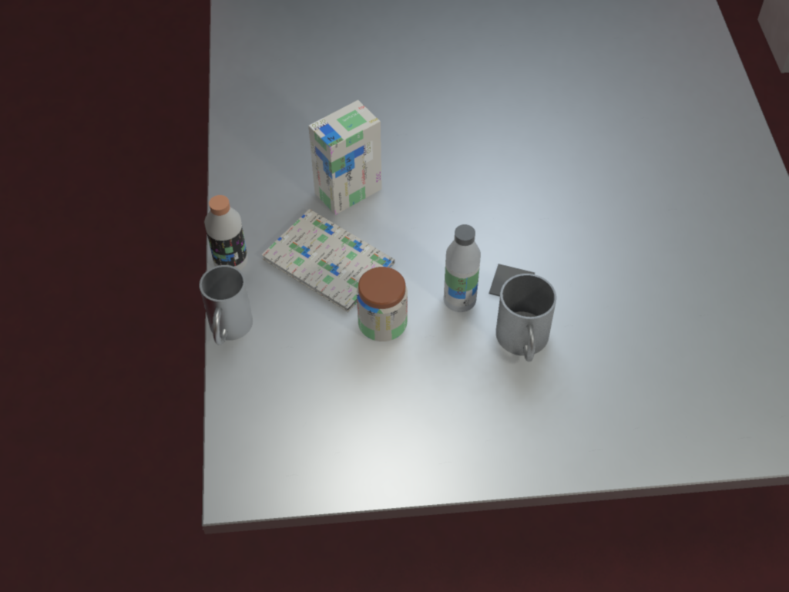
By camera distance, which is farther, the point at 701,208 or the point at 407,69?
the point at 407,69

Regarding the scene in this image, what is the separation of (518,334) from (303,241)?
0.392 m

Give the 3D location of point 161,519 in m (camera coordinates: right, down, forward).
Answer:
(-0.533, 0.512, 2.474)

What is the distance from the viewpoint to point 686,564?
7.893 feet

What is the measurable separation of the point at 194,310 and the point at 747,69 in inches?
73.04

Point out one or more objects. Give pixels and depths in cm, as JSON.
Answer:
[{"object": "jar", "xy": [382, 304], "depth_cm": 156.1}, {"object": "mug", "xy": [229, 311], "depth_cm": 158.4}]

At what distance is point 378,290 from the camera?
1574mm

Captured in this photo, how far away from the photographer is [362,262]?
171.6cm

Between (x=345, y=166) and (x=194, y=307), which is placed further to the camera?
(x=194, y=307)

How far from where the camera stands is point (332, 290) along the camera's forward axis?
5.520 feet

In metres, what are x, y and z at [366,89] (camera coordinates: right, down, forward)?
(-0.051, -0.374, 1.964)

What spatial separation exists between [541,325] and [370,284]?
0.255 meters

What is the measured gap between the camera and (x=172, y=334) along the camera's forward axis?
277.7 cm

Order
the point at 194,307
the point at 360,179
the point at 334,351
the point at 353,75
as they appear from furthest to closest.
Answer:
the point at 194,307
the point at 353,75
the point at 360,179
the point at 334,351

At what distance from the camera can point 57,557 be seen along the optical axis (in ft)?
7.943

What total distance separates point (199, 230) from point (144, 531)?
88.5cm

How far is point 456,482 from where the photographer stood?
4.924ft

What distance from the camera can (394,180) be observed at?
1.833 m
